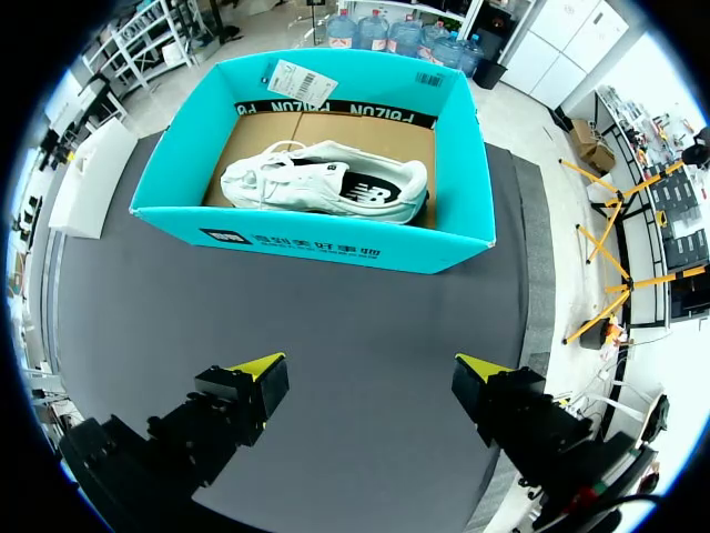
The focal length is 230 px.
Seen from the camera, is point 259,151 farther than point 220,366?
Yes

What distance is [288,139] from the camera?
13.52 inches

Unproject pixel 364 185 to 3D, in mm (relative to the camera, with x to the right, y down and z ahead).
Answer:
(-9, -115, 292)

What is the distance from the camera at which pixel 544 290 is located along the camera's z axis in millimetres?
355

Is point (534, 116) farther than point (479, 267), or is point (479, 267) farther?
point (534, 116)

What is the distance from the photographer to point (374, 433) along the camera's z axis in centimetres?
29.0

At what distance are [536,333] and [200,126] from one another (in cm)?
68.0

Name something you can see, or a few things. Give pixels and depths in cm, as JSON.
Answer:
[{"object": "teal box", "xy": [334, 238], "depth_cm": 21.5}]

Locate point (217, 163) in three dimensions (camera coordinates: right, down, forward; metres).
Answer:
(-0.282, -0.201, 0.325)

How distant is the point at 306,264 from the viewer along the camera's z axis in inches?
12.56

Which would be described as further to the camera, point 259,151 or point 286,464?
point 259,151

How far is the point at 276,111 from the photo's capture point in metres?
0.346

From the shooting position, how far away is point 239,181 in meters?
0.242

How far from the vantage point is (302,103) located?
330mm

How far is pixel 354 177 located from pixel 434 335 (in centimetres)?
24.8

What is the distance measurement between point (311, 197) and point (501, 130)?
6.281 ft

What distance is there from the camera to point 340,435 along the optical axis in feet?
0.932

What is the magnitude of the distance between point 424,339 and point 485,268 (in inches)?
5.97
